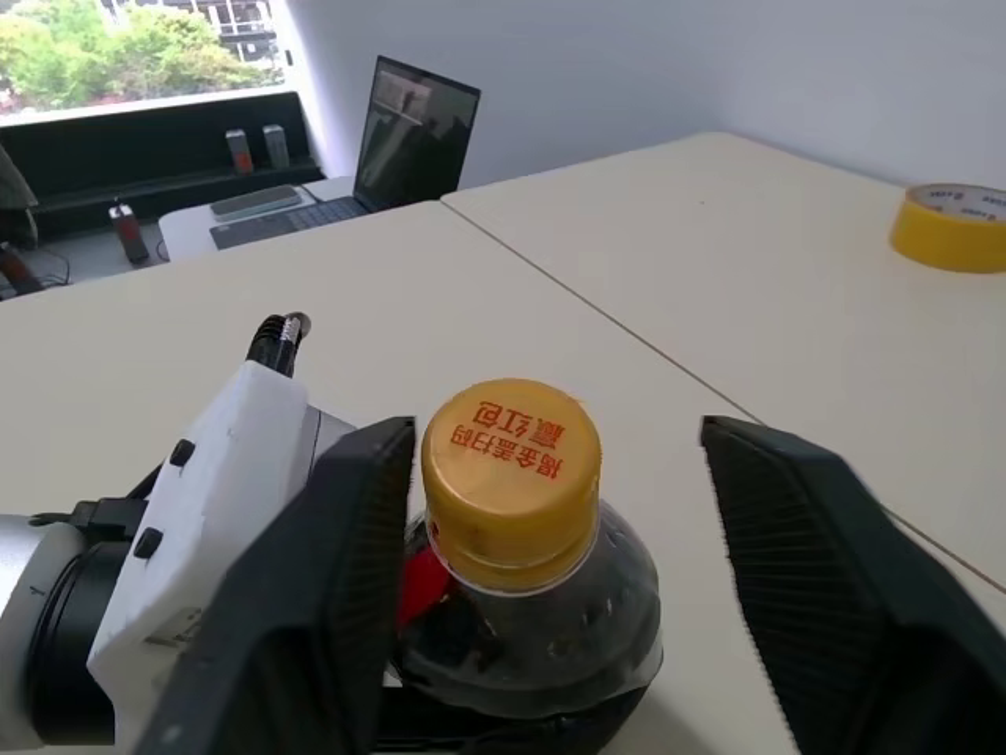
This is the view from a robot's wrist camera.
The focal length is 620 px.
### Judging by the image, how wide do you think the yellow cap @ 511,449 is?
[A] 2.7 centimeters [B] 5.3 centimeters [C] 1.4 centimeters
[A] 2.7 centimeters

